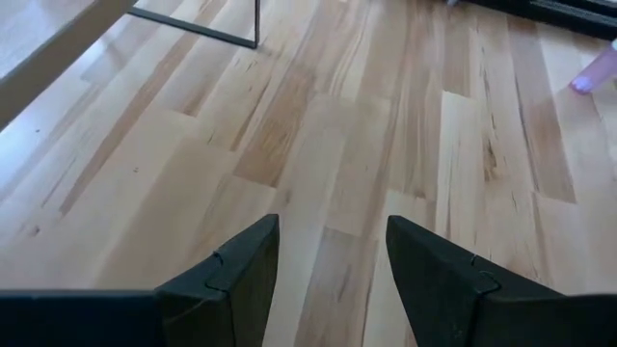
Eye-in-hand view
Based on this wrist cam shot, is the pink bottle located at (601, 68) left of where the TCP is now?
No

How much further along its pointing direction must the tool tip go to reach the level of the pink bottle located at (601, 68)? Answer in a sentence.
Measured along the approach axis, the fingertips are short of the pink bottle located at (601, 68) by 0.272 meters.

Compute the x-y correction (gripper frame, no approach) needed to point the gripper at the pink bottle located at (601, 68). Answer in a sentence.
Aligning the claw with the pink bottle located at (601, 68) in gripper coordinates takes 0.314 meters right and 0.051 meters up.

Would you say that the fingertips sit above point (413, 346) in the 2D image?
Yes.

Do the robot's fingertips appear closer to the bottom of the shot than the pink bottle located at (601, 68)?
Yes.

